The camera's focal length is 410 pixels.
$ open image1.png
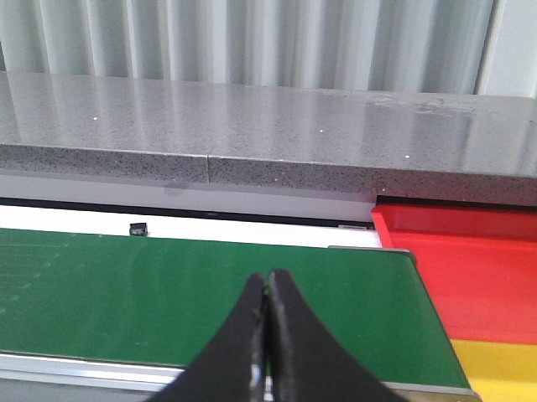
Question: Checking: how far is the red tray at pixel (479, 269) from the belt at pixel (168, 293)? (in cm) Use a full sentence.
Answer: A straight line from the red tray at pixel (479, 269) to the belt at pixel (168, 293) would be 36.4 cm long.

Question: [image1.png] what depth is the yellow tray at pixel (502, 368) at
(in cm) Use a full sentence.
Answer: The distance from the camera to the yellow tray at pixel (502, 368) is 33.3 cm.

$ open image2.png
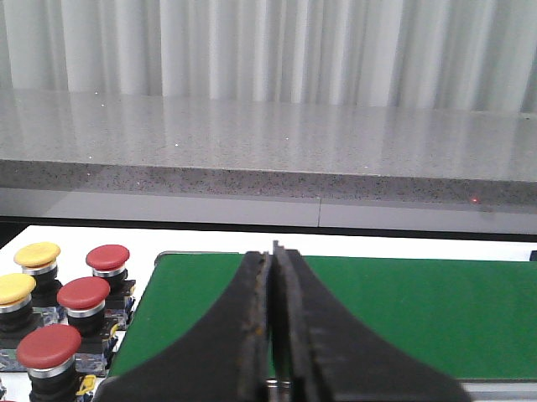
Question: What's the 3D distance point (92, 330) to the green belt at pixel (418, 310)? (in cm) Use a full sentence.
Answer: The distance of point (92, 330) from the green belt at pixel (418, 310) is about 25.9 cm.

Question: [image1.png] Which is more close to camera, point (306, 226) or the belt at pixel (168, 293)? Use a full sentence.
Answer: In the comparison between point (306, 226) and the belt at pixel (168, 293), the closer to the camera is the belt at pixel (168, 293).

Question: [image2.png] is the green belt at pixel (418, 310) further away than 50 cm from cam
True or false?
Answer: False.

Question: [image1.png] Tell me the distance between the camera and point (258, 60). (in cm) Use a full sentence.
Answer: Point (258, 60) has a depth from the camera of 105.0 cm.

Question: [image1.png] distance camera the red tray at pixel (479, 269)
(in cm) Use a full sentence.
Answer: The camera sees the red tray at pixel (479, 269) at a depth of 48.6 cm.

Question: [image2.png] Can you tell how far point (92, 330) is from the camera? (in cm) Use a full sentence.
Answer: The camera is separated from point (92, 330) by 32.8 cm.

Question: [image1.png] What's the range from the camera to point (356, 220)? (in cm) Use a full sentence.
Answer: The distance between the camera and point (356, 220) comes out to 57.5 cm.

